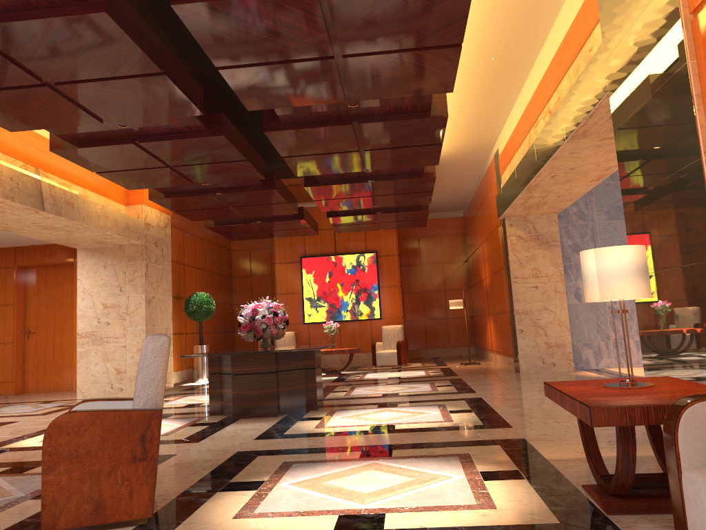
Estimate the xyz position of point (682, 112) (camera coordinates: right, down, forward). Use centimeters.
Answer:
(204, -79, 377)

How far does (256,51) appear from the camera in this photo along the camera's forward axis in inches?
202

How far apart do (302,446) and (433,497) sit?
196cm

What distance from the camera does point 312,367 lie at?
7.33 meters

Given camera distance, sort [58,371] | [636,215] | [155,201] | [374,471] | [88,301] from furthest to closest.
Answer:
[58,371]
[88,301]
[155,201]
[636,215]
[374,471]

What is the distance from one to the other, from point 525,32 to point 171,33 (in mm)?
3961

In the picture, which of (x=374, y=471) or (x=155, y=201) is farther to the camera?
(x=155, y=201)

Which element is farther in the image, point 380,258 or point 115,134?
point 380,258

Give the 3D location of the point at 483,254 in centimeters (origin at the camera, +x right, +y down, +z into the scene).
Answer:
(300, 33, 1401)

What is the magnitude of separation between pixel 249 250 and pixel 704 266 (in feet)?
51.1

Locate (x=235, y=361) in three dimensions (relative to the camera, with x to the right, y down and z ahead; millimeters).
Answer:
(-1351, 1394, 7022)

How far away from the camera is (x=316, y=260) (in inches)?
621

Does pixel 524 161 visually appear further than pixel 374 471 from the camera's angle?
Yes

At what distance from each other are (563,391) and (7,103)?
5.63 meters

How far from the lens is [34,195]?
804 cm

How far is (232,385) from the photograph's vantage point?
6986mm

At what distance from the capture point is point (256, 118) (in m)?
9.24

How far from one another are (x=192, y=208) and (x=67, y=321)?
4.39 metres

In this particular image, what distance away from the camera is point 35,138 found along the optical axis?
8743 mm

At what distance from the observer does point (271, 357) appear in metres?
6.99

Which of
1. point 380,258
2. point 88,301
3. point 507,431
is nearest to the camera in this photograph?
point 507,431

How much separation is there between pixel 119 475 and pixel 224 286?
14510 mm

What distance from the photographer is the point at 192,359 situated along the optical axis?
14.4 meters
